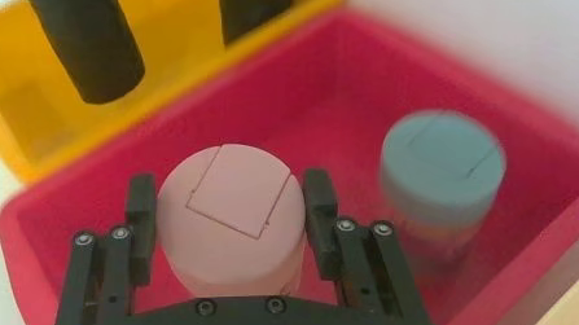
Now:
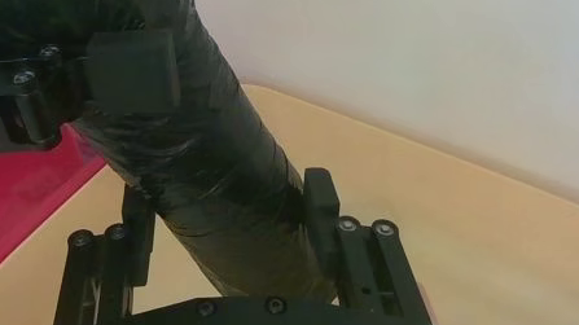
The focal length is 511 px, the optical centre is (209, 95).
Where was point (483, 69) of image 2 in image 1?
out of view
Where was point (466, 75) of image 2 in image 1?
out of view
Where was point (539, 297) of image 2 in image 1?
out of view
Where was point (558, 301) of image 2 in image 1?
out of view
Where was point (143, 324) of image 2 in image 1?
on the gripper
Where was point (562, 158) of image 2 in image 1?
out of view
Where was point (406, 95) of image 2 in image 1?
out of view
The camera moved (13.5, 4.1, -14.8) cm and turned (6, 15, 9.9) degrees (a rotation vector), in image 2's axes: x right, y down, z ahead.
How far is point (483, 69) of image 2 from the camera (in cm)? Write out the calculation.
Match in image 1: out of view, so can't triangulate
Depth ≈ 28.0 cm
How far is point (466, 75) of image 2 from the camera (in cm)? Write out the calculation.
Match in image 1: out of view, so can't triangulate
Depth ≈ 29.0 cm
